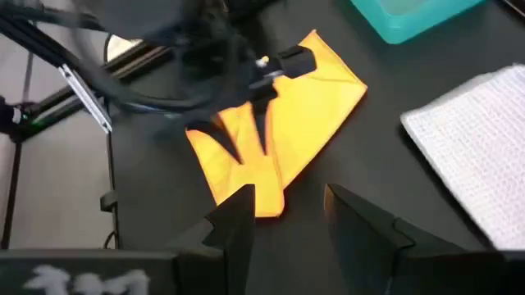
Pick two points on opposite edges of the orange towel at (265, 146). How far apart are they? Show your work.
Actual size ≈ 29.5 cm
Edge pixels: (211, 190), (354, 76)
Size in pixels = √((354 - 211)² + (190 - 76)²) = 183 px
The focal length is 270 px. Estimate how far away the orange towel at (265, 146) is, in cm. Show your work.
Distance from the camera = focal length × actual size / size in pixels = 270 × 29.5 / 183 = 43.5 cm
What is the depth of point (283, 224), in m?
0.380
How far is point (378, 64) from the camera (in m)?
0.422
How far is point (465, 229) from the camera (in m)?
0.311
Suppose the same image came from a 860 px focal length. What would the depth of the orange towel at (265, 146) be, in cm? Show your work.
Distance from the camera = focal length × actual size / size in pixels = 860 × 29.5 / 183 = 138.6 cm
